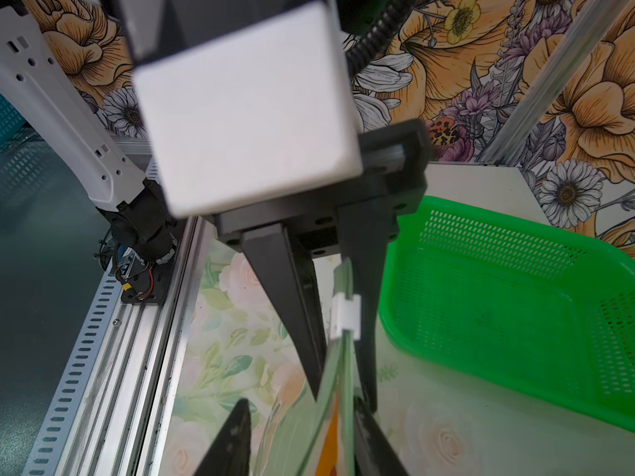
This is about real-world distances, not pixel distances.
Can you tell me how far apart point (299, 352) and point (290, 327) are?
11 mm

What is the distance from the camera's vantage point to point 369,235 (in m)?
0.111

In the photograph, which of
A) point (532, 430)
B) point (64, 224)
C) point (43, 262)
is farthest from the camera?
point (64, 224)

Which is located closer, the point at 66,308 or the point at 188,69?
the point at 188,69

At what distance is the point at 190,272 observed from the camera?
1.551ft

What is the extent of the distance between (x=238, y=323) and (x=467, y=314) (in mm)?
373

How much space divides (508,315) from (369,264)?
18.92 inches

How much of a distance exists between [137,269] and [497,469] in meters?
0.583

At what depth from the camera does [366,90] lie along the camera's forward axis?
0.602 meters

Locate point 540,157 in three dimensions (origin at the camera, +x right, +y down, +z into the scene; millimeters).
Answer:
(466, -156, 627)

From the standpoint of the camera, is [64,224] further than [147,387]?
Yes

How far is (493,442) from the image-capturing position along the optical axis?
0.379 meters

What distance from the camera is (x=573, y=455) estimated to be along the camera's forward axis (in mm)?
382

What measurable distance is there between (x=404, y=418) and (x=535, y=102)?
637mm

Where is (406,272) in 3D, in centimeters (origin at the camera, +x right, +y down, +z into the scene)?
(15.5, 5.9, 50.3)

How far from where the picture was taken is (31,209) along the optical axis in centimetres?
51.3

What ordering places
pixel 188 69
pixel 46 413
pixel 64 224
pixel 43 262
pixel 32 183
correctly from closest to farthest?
pixel 188 69
pixel 46 413
pixel 43 262
pixel 64 224
pixel 32 183

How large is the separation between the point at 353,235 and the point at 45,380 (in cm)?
50.7

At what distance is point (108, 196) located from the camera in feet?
1.113

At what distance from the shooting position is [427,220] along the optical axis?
19.53 inches

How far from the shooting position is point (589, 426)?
402 mm

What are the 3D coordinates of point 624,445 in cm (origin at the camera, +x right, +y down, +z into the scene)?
(41.3, 26.1, 39.4)

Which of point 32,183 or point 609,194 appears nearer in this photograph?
point 609,194
